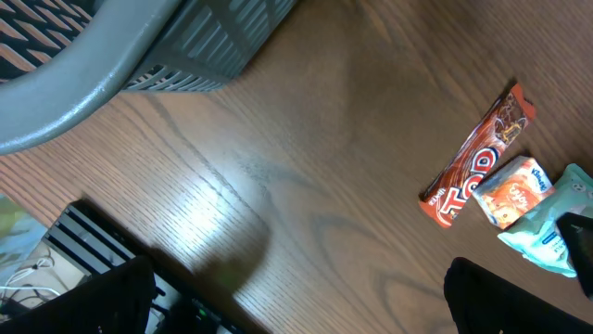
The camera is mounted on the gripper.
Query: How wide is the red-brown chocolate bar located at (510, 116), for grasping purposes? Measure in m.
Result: approx. 0.041 meters
